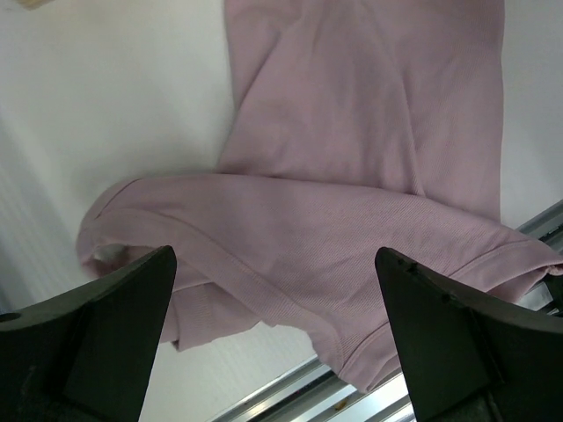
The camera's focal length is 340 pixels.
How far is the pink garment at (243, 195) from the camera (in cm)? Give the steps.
Actual size ≈ 32.7 cm
Edge pixels: (102, 195), (499, 195)
Size in pixels = 499 - 102 = 397 px
Distance from the camera = focal length · actual size / size in pixels = 340 · 32.7 / 397 = 28.0 cm
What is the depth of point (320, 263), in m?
0.272
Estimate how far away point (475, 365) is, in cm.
7.6
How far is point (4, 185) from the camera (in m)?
0.256
